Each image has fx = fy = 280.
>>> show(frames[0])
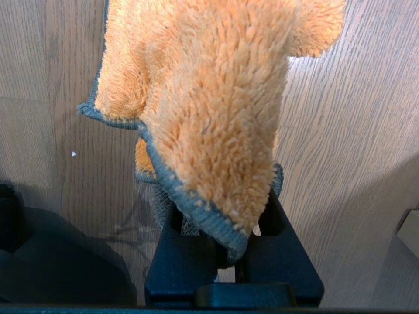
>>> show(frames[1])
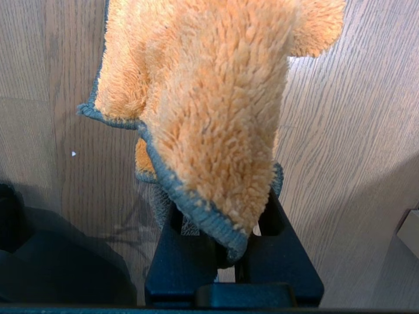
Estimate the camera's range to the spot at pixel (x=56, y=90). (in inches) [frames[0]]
15.8
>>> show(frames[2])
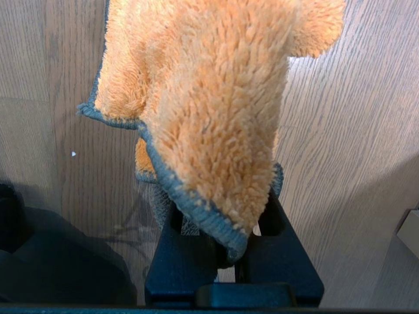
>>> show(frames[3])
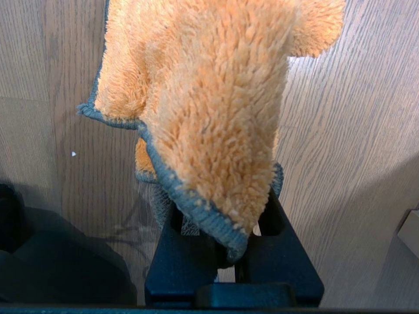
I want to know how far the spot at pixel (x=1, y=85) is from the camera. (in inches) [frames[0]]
15.6
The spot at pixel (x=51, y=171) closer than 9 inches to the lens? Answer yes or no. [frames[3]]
no
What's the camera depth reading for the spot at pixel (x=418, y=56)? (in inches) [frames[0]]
15.7
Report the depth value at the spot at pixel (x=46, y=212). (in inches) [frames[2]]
19.2
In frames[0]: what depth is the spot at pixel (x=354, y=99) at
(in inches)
17.0
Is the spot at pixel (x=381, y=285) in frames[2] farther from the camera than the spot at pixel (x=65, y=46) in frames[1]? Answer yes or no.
yes
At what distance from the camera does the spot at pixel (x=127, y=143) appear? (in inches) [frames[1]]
17.4
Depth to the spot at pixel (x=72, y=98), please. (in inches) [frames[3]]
16.1
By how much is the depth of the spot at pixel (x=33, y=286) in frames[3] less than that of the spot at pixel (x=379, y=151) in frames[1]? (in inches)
6.1
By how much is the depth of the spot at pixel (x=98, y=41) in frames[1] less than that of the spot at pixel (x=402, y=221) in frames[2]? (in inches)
5.9
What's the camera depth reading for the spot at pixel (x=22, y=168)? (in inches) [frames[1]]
17.8
